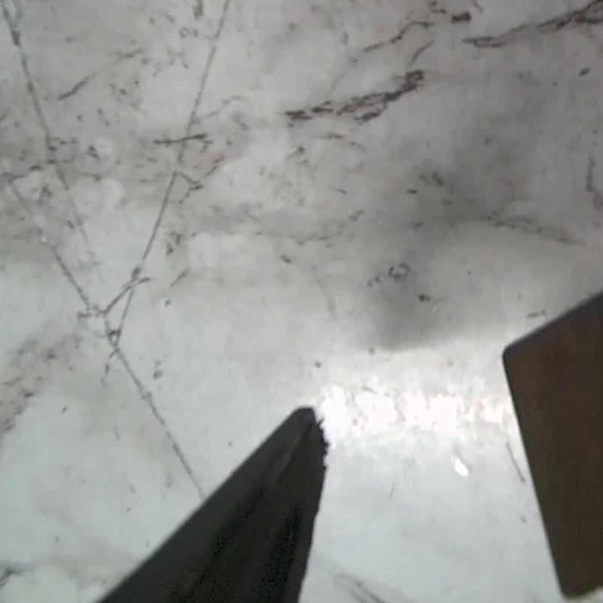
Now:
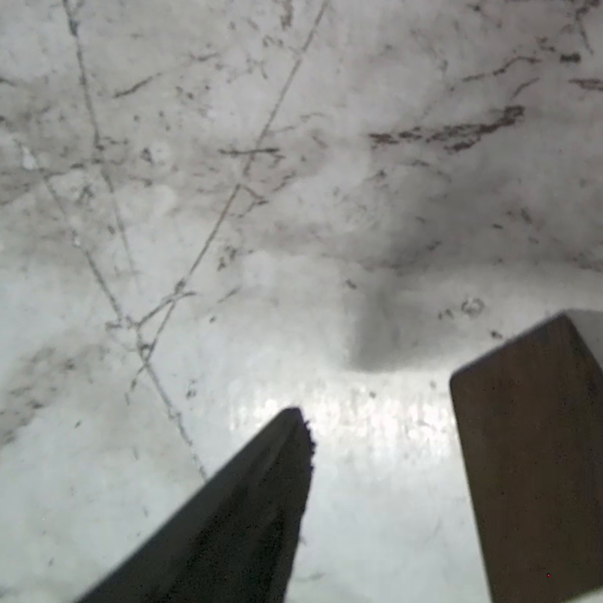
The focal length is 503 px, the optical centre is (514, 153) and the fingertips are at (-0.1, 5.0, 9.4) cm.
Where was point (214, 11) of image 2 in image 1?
[134, 9]
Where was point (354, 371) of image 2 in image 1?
[299, 342]
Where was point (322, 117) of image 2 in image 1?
[241, 100]
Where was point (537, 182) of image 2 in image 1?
[444, 144]
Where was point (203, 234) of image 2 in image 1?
[150, 222]
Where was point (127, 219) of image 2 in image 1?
[83, 214]
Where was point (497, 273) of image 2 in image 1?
[418, 237]
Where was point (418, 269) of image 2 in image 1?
[345, 239]
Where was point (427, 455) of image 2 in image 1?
[375, 420]
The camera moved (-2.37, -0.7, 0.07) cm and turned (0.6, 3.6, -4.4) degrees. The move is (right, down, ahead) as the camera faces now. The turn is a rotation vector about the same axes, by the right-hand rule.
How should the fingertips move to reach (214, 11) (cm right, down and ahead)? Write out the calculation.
Same point in image 1: (134, 9)
Lens distortion: small
With the camera's turn undone = (134, 9) rotated by (-0.6, -3.6, 4.4) degrees = (96, -24)
Parallax in x = 96 - 214 = -118 px
Pixels from centre = 96 - 514 = -418 px
Depth = (focal length · move right - pixels from centre · move ahead) / parallax = (503 · (-2.37) - (-418) · 0.07) / (-118) = (-1192.11 - (-29.26)) / (-118) = -1162.85 / (-118) = 9.9 cm
Right of the camera ≈ -5.9 cm
Down from the camera ≈ -2.6 cm
Offset = (right, down, depth) - fingertips = (-5.9, -2.6, 9.9) - (-0.1, 5.0, 9.4) = (-5.8, -7.6, 0.5) cm
Between the fingers? no
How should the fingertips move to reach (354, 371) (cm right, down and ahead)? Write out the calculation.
Same point in image 1: (299, 342)
Lens distortion: small
With the camera's turn undone = (299, 342) rotated by (-0.6, -3.6, 4.4) degrees = (245, 335)
Parallax in x = 245 - 354 = -109 px
Pixels from centre = 245 - 514 = -269 px
Depth = (focal length · move right - pixels from centre · move ahead) / parallax = (503 · (-2.37) - (-269) · 0.07) / (-109) = (-1192.11 - (-18.83)) / (-109) = -1173.28 / (-109) = 10.8 cm
Right of the camera ≈ -3.4 cm
Down from the camera ≈ 4.3 cm
Offset = (right, down, depth) - fingertips = (-3.4, 4.3, 10.8) - (-0.1, 5.0, 9.4) = (-3.3, -0.7, 1.4) cm
Between the fingers? maybe
